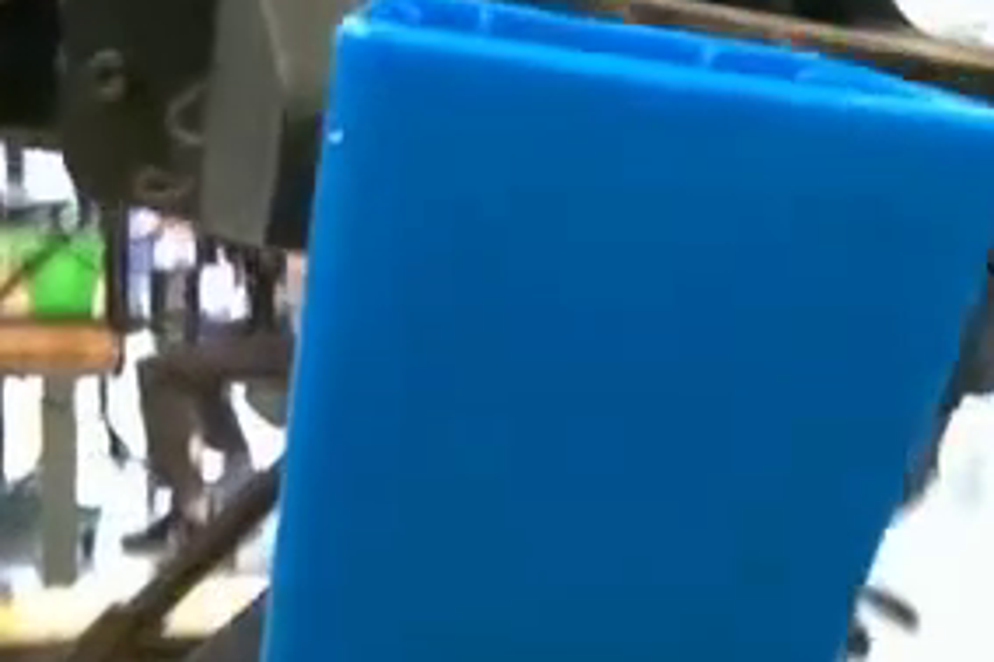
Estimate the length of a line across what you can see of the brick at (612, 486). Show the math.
Real size ≈ 3.1 cm
Endpoints: (290, 432), (883, 532)
Size in pixels = √((883 - 290)² + (532 - 432)²) = 601 px
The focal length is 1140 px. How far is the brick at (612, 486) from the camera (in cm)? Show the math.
Depth = focal length · real size / size in pixels = 1140 · 3.1 / 601 = 5.9 cm
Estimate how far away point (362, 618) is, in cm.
6.4
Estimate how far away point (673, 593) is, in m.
0.06
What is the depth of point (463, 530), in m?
0.06
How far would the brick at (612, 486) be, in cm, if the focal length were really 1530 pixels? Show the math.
Depth = focal length · real size / size in pixels = 1530 · 3.1 / 601 = 7.9 cm
